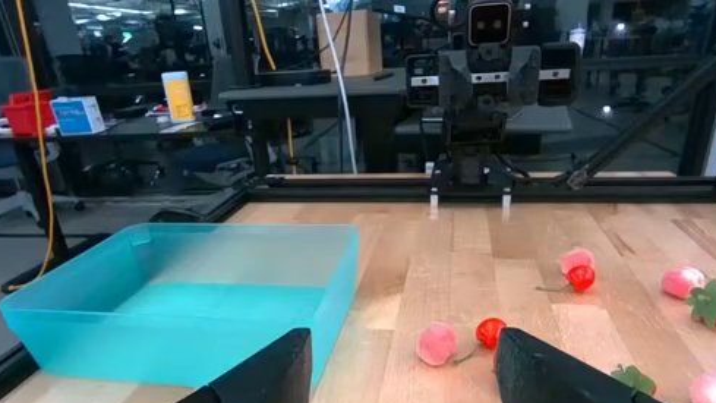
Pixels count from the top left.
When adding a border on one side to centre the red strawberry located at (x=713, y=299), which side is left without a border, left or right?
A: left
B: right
A
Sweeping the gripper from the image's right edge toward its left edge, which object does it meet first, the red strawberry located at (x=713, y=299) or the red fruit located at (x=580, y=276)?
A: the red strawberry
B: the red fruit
A
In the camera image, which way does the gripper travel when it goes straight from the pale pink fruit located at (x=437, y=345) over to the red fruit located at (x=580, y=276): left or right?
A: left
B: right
B
